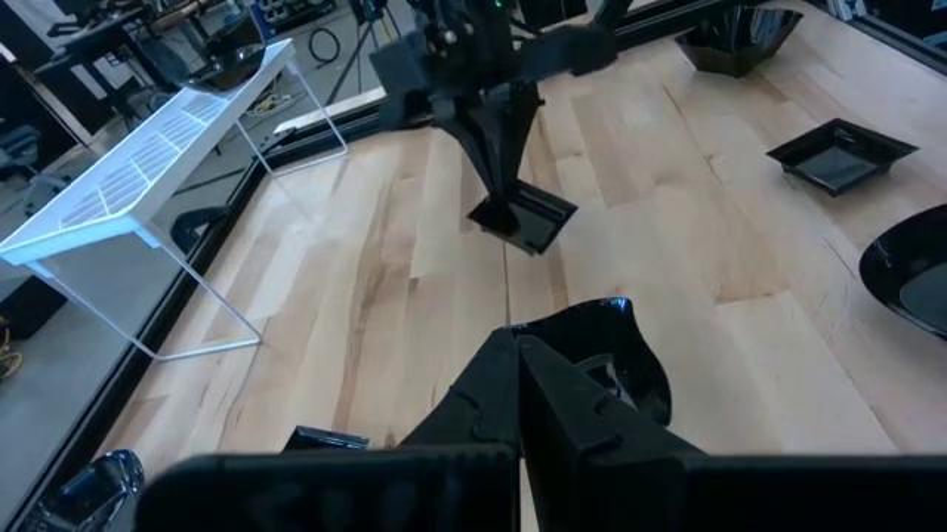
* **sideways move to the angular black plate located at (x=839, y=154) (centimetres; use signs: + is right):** +26
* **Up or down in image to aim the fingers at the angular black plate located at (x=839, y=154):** up
